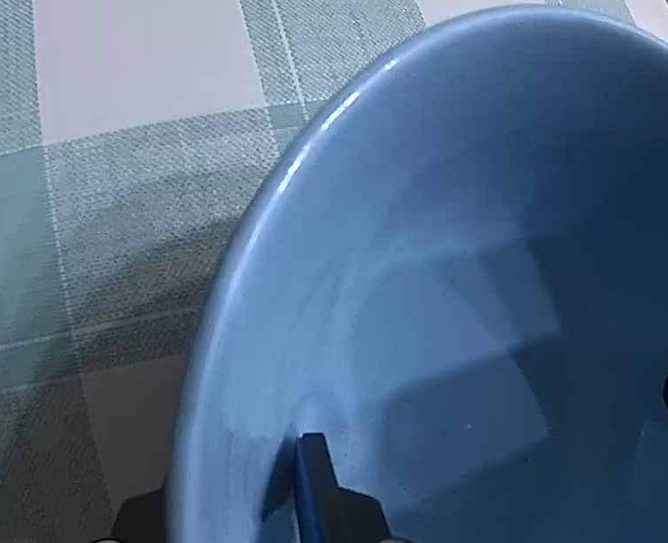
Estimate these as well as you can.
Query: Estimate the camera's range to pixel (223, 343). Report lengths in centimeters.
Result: 6.6
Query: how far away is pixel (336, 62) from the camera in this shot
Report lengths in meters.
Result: 0.190
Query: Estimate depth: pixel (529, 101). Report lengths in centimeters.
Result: 11.3
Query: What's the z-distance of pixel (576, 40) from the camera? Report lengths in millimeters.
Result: 96
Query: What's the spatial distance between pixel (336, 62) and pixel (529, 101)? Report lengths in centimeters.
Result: 9.5
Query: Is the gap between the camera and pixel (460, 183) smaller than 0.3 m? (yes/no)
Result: yes
